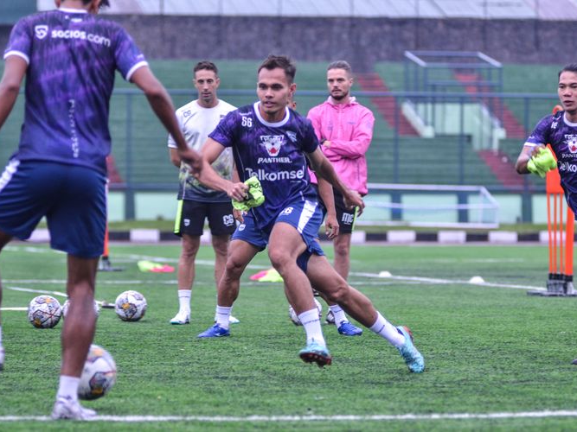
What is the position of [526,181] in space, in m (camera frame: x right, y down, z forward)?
(5.94, -0.85, 60.03)

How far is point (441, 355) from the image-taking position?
15.9 m

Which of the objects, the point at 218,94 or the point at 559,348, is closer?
the point at 559,348

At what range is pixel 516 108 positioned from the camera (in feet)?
209

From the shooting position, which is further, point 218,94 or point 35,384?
point 218,94

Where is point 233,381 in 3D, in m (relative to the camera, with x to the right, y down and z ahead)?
(-0.31, 0.93, 13.52)

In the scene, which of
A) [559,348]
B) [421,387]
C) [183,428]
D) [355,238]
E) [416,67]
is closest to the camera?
[183,428]

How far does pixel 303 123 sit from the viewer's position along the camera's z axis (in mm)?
14898

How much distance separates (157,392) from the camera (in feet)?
41.6

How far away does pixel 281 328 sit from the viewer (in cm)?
1923

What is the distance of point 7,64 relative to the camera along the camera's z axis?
11.1 metres

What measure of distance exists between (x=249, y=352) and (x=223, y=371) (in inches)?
71.5

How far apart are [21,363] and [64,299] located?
31.0 ft

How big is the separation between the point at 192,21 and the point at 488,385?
192ft

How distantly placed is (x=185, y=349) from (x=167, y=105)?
5557 mm

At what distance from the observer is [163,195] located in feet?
191

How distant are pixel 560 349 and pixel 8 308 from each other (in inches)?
279

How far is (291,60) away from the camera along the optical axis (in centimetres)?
1527

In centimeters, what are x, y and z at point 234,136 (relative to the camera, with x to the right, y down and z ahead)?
(-34, -50, 1514)

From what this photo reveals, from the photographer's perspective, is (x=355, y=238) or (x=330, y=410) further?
(x=355, y=238)

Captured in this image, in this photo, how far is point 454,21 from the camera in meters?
73.3

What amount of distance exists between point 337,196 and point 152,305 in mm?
3817

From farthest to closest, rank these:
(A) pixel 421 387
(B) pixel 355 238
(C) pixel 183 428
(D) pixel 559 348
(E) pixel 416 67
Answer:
(E) pixel 416 67
(B) pixel 355 238
(D) pixel 559 348
(A) pixel 421 387
(C) pixel 183 428
